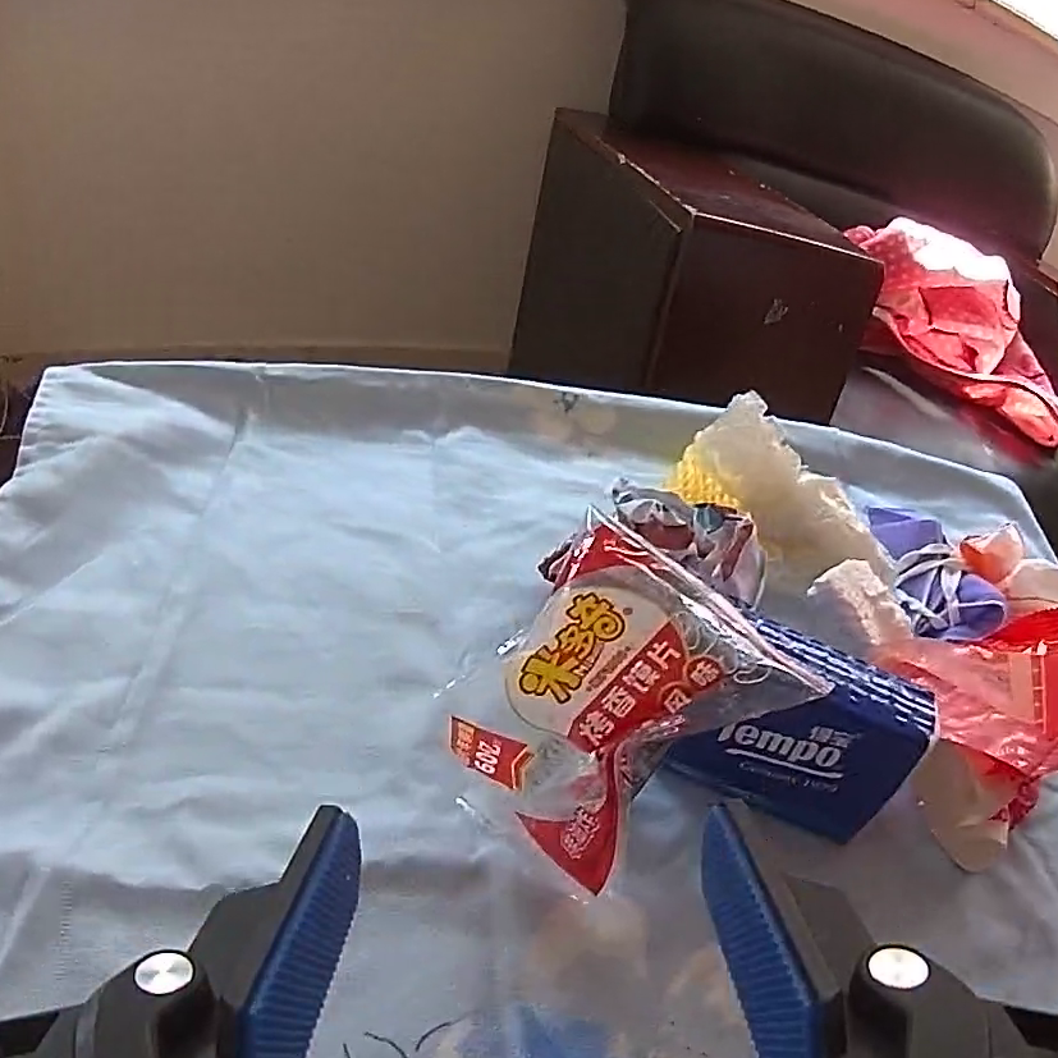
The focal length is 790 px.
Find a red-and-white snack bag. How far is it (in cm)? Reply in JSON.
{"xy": [631, 658], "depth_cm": 17.3}
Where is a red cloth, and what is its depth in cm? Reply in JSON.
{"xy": [943, 300], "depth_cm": 85.8}
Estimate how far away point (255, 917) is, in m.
0.09
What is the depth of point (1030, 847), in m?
0.23
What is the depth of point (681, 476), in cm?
31.6
